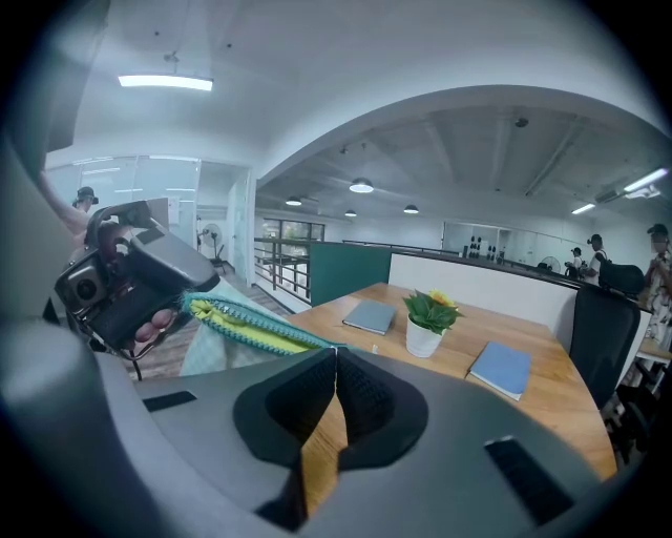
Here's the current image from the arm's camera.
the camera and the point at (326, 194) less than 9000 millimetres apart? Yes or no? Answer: Yes
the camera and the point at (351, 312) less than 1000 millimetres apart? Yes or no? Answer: Yes
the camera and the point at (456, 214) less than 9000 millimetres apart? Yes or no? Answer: Yes
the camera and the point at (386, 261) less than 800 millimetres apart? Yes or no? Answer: No
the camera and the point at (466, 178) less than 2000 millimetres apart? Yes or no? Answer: No
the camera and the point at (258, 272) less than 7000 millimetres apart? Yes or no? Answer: Yes
